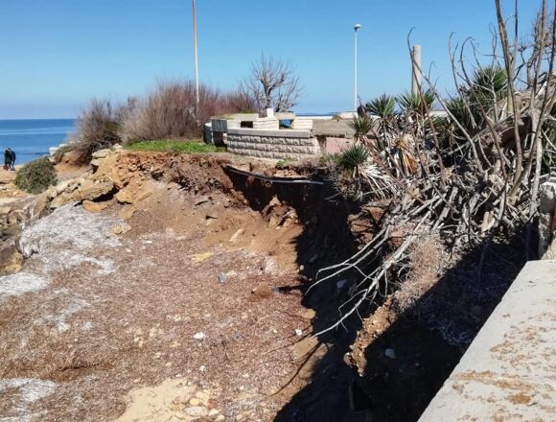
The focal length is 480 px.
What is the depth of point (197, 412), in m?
6.35
